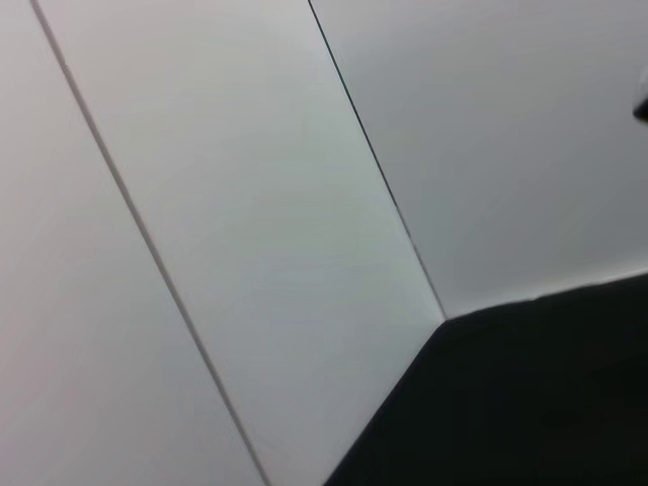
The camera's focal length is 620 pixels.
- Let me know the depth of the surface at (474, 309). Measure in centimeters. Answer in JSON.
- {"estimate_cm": 71.6}
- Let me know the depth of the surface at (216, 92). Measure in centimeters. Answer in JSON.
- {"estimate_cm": 52.9}
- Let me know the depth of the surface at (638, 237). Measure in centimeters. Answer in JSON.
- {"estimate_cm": 61.9}
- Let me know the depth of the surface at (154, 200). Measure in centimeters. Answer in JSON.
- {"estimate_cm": 44.9}
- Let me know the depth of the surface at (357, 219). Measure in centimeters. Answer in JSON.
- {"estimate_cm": 65.0}
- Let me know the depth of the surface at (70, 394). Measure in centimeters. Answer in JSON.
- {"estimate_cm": 36.6}
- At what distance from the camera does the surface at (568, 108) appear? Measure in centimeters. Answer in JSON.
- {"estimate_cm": 62.3}
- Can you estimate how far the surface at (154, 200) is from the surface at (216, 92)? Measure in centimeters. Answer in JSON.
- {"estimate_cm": 13.1}
